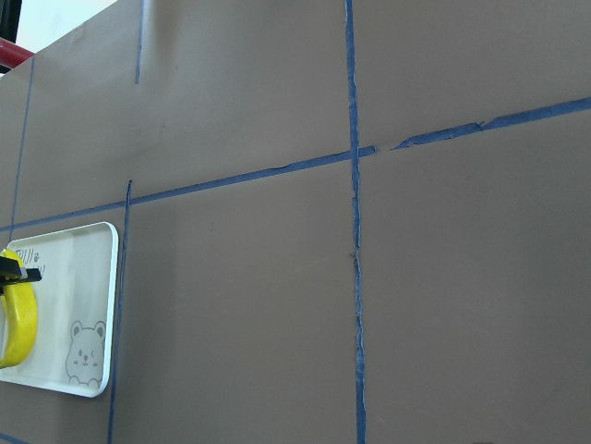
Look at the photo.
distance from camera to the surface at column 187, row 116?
That's 63.1 cm.
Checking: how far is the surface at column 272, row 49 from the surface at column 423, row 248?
They're about 32.8 cm apart.
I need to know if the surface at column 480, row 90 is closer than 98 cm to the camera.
Yes.
